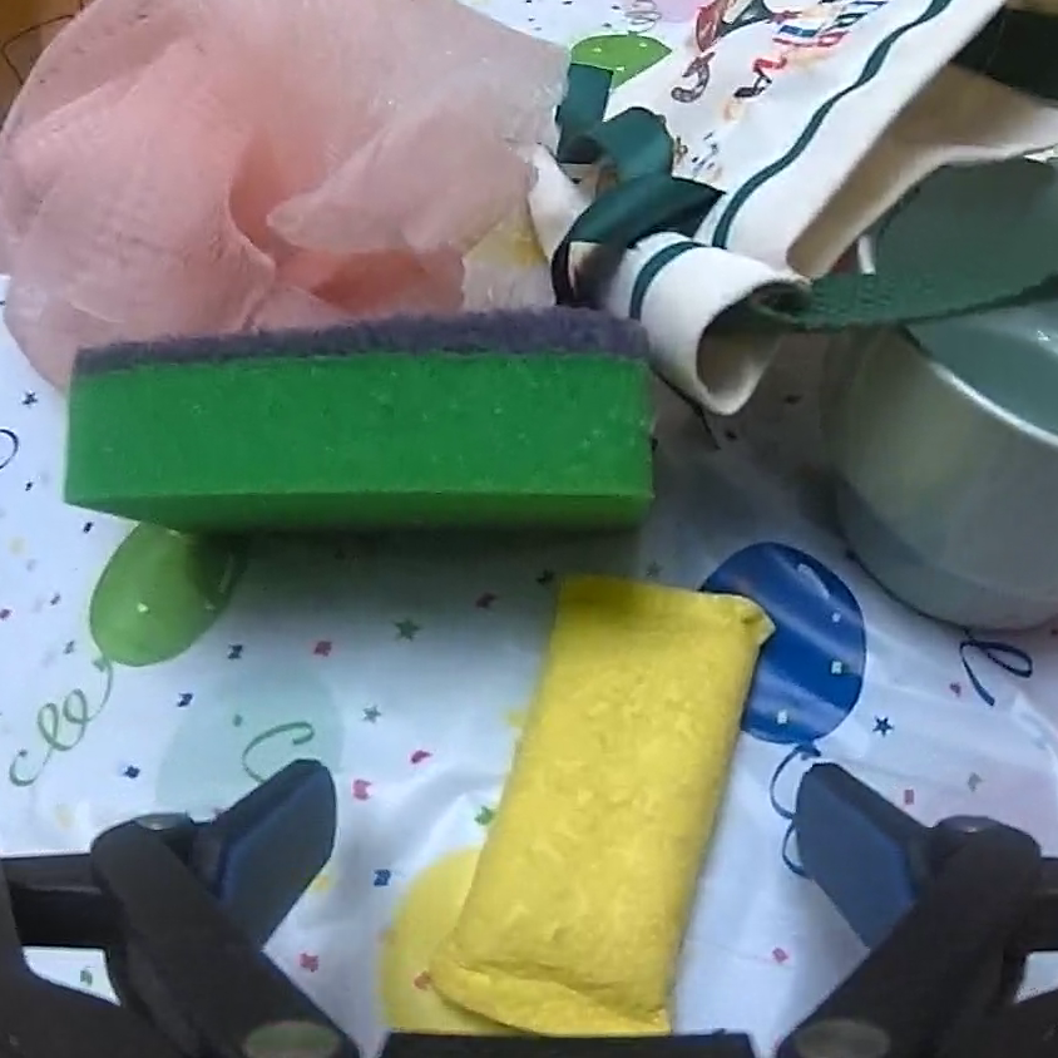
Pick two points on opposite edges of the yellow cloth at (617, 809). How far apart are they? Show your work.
True span ≈ 3.8 cm
Endpoints: (508, 782), (709, 833)
Span in the image = √((709 - 508)² + (833 - 782)²) = 207 px
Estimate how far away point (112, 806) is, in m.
0.177
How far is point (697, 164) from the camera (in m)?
0.187
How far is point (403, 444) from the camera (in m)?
0.147
